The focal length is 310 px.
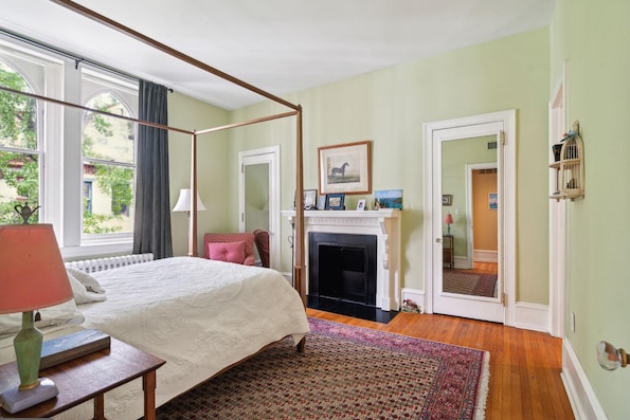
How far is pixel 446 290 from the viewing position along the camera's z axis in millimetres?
3396

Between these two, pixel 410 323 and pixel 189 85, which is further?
pixel 189 85

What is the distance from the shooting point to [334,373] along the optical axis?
215cm

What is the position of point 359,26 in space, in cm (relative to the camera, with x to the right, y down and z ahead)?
(42, -172, 296)

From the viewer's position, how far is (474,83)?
3.27 m

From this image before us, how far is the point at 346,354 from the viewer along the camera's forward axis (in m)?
2.45

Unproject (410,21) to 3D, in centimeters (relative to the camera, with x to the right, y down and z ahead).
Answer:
(87, -172, 288)

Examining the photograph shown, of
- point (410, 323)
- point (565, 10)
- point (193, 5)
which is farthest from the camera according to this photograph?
point (410, 323)

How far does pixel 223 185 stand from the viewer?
5.18 meters

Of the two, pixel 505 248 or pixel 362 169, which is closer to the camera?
pixel 505 248

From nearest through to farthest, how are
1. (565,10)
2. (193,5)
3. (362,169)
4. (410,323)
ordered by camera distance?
(565,10) < (193,5) < (410,323) < (362,169)

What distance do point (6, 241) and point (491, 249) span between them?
3558mm

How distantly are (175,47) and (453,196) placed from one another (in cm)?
337

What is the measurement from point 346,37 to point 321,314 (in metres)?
2.93

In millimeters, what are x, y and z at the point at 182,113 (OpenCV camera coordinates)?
(-1903, -1382, 4538)

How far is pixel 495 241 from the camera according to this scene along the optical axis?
125 inches

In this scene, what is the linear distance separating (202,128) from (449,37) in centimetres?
357

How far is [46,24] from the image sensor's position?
114 inches

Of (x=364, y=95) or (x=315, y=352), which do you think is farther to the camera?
(x=364, y=95)

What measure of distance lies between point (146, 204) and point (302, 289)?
251cm

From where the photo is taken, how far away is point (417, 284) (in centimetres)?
355

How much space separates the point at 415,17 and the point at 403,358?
115 inches

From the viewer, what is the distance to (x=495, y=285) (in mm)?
3144
